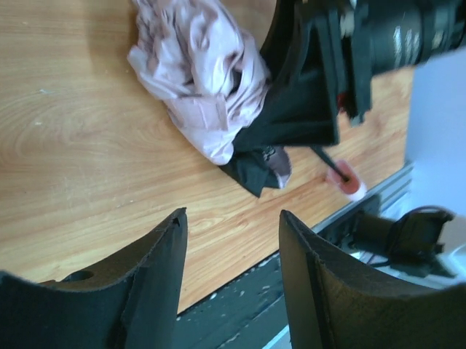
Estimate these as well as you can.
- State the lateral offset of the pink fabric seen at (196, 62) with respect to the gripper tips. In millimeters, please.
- It's 20 mm to the left.
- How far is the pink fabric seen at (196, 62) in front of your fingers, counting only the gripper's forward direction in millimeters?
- Something like 75 mm.
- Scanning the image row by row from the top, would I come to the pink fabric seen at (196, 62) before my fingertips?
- Yes.
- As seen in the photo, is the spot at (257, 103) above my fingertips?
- Yes.
